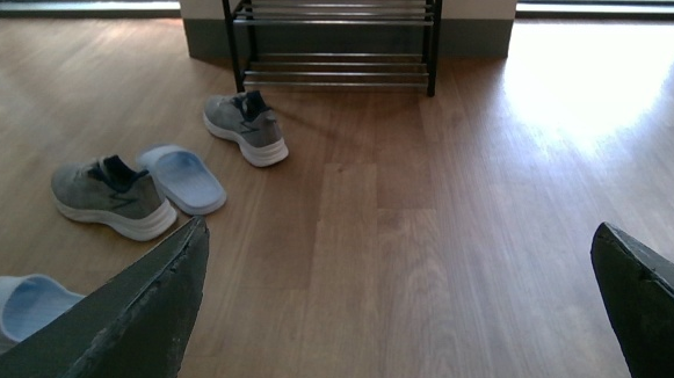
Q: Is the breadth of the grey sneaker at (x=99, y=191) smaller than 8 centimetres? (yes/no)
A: no
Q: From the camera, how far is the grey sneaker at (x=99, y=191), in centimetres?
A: 74.9 centimetres
